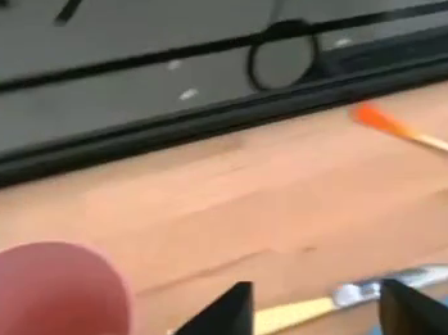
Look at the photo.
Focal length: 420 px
If the pink cup switched sides relative to the gripper, would it end up on the camera's right? Answer: yes
If this photo were cropped to just its right half, would most of the pink cup survive the crop? Answer: no
